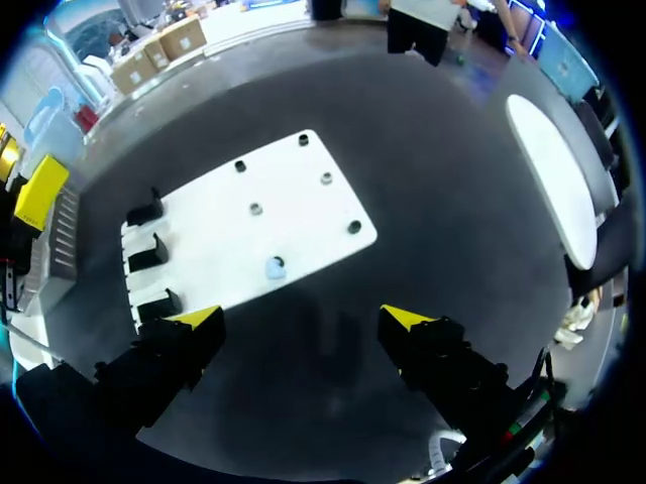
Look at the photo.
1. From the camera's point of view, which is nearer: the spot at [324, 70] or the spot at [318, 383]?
the spot at [318, 383]
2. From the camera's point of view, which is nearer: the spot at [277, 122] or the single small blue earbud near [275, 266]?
the single small blue earbud near [275, 266]
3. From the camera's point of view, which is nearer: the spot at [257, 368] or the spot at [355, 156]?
the spot at [257, 368]
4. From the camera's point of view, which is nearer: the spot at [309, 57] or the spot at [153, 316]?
the spot at [153, 316]
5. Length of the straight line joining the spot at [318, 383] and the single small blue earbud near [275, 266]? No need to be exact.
121 millimetres
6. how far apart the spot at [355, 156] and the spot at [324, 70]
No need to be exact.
222 millimetres
